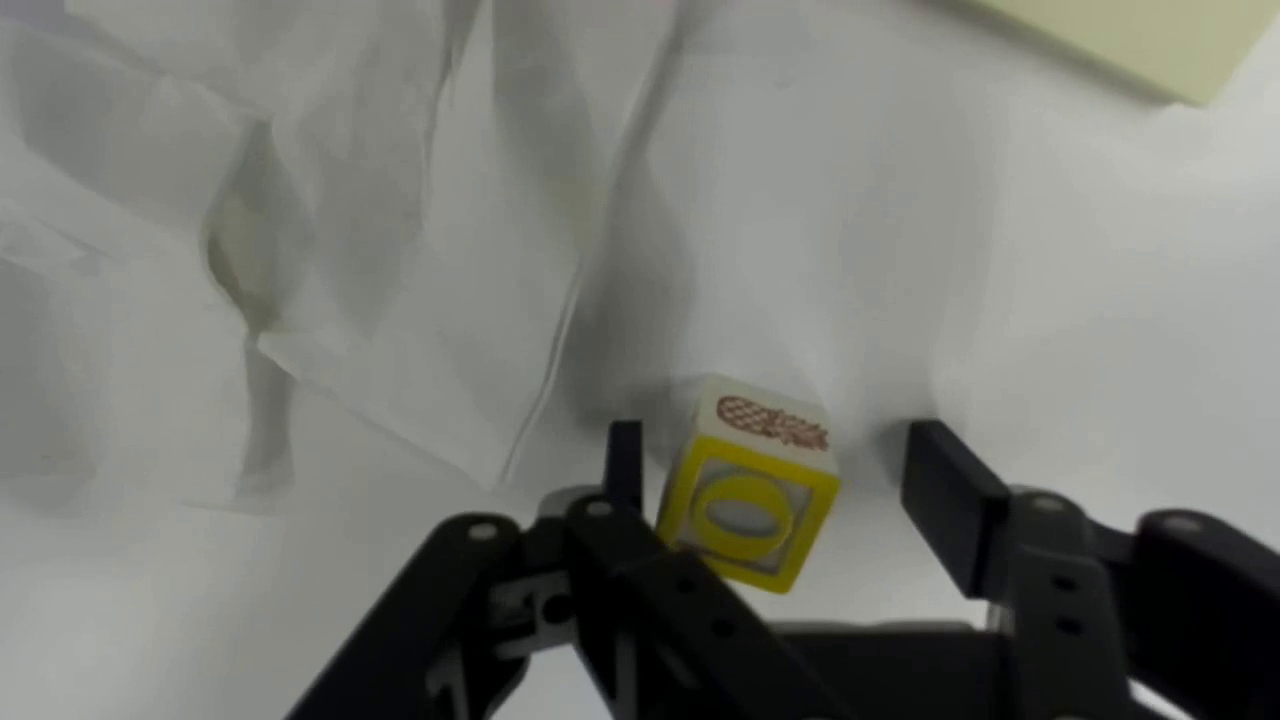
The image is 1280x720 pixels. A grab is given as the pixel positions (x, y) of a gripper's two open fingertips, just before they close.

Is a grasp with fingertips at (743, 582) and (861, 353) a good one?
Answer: Yes

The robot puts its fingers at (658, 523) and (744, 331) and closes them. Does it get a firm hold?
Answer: Yes

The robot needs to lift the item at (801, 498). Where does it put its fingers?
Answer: [[620, 459], [880, 458]]

